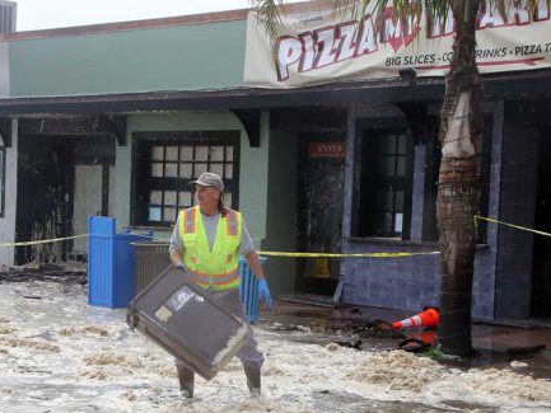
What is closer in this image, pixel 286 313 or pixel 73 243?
pixel 286 313

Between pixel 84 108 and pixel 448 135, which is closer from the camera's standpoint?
pixel 448 135

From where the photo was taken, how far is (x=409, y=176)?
14.9 meters

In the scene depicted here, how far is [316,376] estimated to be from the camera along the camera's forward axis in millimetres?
9309

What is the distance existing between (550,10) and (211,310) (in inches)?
274

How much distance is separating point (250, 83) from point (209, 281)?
8180 millimetres

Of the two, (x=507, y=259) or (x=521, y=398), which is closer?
(x=521, y=398)

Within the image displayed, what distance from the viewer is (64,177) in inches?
818

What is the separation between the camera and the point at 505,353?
11.0 meters

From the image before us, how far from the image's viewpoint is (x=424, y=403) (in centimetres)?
839

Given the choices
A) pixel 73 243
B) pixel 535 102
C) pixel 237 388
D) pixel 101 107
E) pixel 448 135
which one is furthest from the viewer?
pixel 73 243

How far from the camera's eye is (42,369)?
9.37 meters

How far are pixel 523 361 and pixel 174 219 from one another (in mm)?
8509

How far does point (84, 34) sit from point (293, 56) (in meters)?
4.92

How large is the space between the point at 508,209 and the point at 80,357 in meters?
6.36

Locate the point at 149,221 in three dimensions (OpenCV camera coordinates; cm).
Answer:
(-223, 27, 1808)

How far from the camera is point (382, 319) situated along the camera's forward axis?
531 inches

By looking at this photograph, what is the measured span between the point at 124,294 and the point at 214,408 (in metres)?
6.19

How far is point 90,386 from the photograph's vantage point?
338 inches

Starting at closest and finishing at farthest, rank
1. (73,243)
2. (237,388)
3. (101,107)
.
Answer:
(237,388) → (101,107) → (73,243)

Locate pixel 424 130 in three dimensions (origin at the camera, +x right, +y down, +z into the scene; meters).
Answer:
(2.07, -1.06, 14.39)

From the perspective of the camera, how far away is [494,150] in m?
13.6

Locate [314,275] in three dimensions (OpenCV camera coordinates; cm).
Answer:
(63, 111, 1655)
